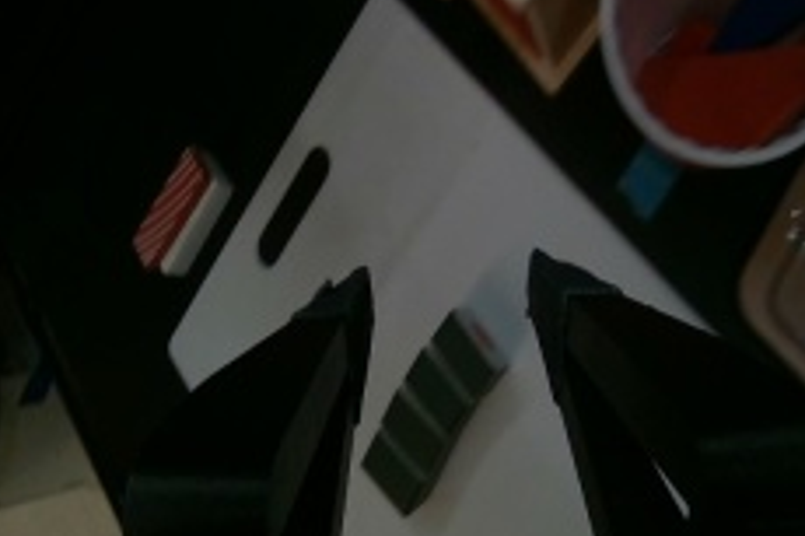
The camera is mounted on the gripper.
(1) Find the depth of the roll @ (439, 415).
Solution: around 12.0 inches
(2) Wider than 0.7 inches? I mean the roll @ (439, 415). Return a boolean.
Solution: true
